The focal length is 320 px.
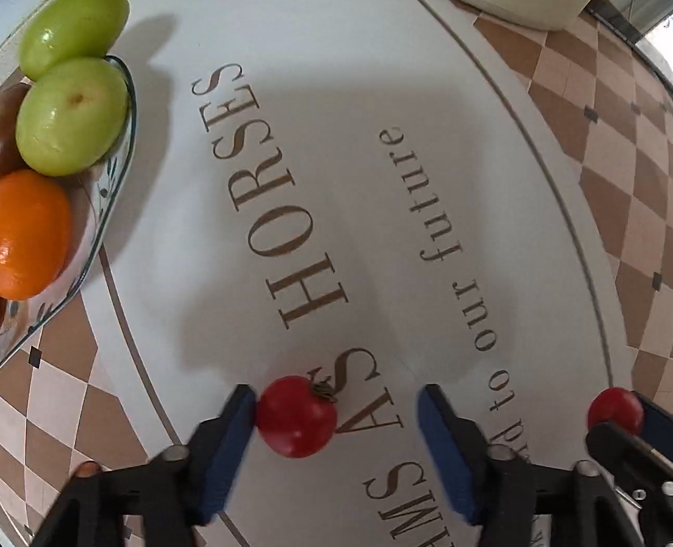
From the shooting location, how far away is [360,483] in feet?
0.433

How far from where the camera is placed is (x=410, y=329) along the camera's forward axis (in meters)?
0.139

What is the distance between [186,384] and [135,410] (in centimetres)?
3.8

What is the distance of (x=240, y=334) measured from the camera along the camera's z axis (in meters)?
0.137

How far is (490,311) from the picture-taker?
14.1cm

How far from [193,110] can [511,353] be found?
0.210 metres

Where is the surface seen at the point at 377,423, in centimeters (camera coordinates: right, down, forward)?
(1.9, 6.9, 13.5)

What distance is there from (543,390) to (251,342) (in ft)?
0.504

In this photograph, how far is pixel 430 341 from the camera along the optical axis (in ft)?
0.457

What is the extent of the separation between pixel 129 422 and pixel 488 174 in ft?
0.754

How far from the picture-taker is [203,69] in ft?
0.489

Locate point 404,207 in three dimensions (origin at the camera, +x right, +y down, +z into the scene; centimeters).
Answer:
(3.1, -3.1, 14.4)

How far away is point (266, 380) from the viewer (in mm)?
136

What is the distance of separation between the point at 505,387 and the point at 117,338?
0.201 m

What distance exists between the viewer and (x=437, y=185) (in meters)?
0.146

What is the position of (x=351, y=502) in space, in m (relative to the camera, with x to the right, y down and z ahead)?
(0.008, 0.114, 0.131)

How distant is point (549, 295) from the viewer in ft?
0.469

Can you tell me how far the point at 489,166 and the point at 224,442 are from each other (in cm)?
16.9
